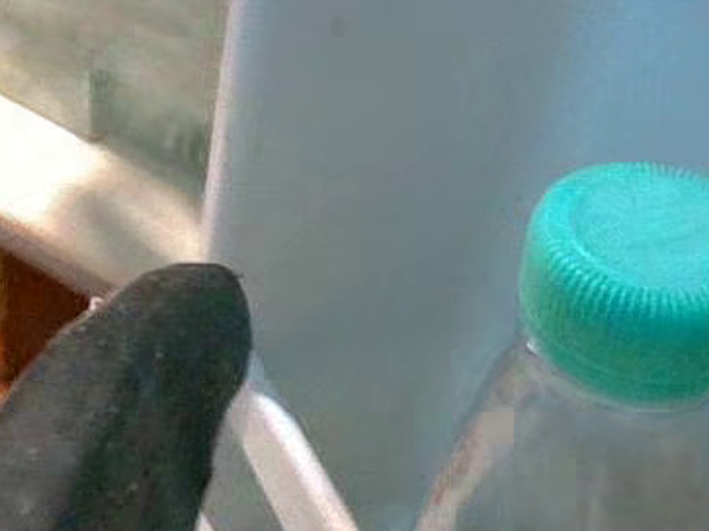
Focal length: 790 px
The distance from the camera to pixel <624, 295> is 8cm.
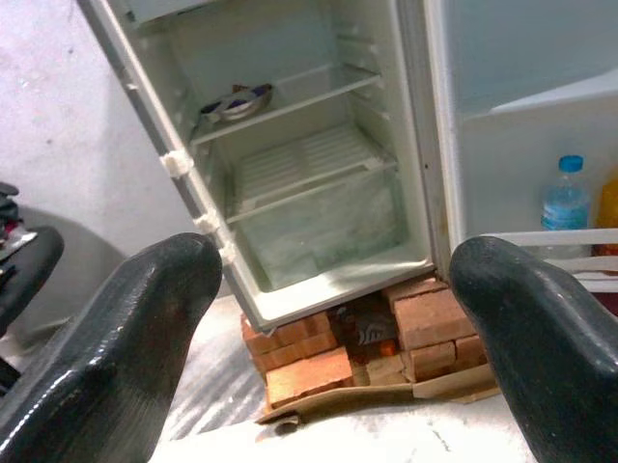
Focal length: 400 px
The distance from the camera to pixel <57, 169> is 108cm.
